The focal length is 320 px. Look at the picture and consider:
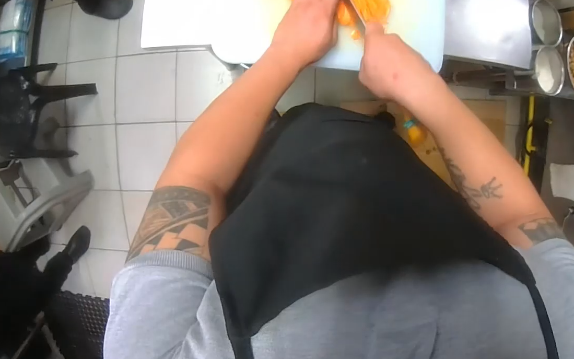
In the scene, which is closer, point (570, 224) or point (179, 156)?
point (179, 156)

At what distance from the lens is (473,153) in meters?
0.318

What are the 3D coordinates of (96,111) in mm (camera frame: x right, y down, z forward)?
(-872, -281, 1244)

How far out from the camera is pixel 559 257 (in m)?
0.225

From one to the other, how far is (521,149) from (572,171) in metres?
0.486

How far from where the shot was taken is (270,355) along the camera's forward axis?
0.534 ft

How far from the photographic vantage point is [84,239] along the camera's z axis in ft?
4.272

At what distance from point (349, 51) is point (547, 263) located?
41.2 centimetres

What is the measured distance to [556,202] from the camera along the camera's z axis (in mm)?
1002

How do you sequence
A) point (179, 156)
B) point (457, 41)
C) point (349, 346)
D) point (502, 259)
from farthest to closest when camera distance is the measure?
point (457, 41) > point (179, 156) > point (502, 259) > point (349, 346)

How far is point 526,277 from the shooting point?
18.5 cm

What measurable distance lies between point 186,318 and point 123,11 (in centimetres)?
142.6

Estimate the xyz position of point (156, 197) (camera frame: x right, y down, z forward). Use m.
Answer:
(-0.124, 0.018, 0.288)

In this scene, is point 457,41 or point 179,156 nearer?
point 179,156

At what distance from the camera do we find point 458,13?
499 millimetres

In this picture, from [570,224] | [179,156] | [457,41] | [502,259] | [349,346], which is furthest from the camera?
[570,224]

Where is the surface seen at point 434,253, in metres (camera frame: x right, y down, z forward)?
(0.107, 0.057, 0.216)

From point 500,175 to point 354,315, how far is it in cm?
25.7

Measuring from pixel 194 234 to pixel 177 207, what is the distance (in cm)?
3.2

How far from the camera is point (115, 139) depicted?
128.1 cm

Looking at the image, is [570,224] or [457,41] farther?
[570,224]

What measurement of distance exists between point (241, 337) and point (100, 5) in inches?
61.80

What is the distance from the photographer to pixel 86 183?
122.2cm
